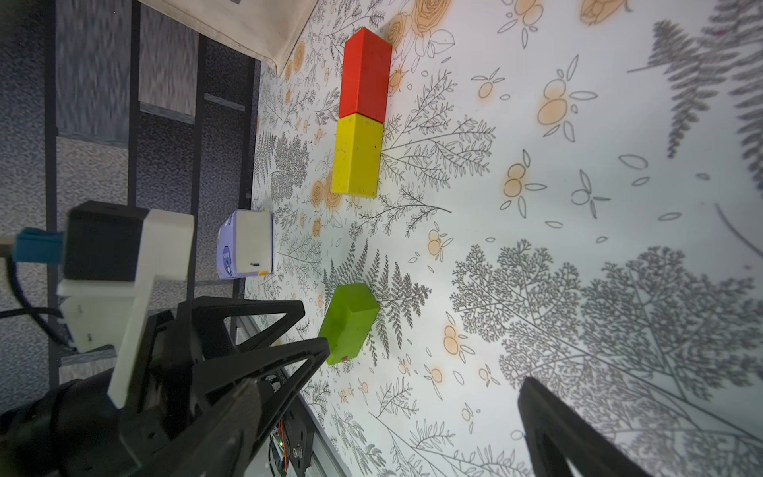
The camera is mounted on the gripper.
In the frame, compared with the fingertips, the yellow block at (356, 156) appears higher.
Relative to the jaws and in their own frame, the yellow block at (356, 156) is 2.5 centimetres left, 4.8 centimetres up and 15.8 centimetres forward.
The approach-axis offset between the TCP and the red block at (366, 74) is 18.0 centimetres.
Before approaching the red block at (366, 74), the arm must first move 1.7 centimetres left and 10.3 centimetres up.
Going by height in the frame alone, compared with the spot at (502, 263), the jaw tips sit lower.
